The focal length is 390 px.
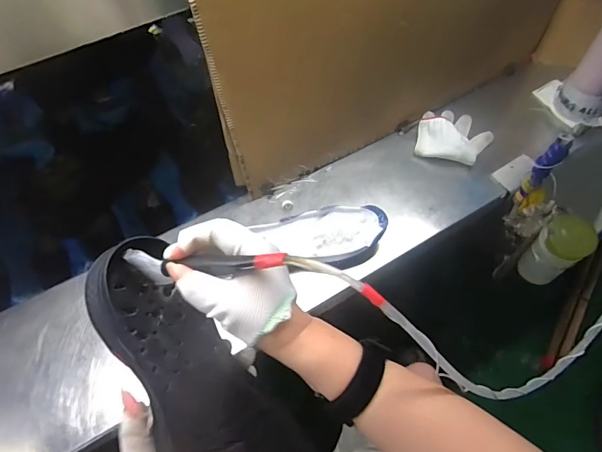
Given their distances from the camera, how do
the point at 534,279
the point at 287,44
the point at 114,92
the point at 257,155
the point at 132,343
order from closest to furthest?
the point at 132,343 < the point at 287,44 < the point at 257,155 < the point at 534,279 < the point at 114,92

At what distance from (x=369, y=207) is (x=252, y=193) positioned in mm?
194

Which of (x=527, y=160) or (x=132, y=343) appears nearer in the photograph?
(x=132, y=343)

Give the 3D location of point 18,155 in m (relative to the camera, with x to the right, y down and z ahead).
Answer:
(-0.577, -0.143, 0.801)

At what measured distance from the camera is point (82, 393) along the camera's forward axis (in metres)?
0.527

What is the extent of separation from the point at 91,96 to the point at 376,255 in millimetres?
780

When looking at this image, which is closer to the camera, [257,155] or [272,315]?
[272,315]

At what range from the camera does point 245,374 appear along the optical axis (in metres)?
0.396

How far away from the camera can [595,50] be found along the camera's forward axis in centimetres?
69.3

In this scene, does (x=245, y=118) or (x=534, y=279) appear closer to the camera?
(x=245, y=118)

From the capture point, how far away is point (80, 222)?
0.741m

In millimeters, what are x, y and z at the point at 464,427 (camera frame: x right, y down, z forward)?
(118, 145, 283)

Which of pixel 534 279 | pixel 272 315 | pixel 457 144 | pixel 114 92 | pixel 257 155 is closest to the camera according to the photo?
pixel 272 315

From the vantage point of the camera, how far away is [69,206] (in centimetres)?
73.9

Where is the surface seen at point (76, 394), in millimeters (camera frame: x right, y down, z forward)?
(-301, 225, 526)

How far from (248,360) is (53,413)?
31.4 centimetres

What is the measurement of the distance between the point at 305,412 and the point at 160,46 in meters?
0.862

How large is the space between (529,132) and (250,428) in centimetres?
74.8

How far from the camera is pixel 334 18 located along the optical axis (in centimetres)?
51.4

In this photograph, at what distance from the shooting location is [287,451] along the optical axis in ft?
1.254

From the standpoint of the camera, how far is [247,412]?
0.383 meters

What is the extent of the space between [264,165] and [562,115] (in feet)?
1.966

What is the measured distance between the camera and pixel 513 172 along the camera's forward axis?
692 mm
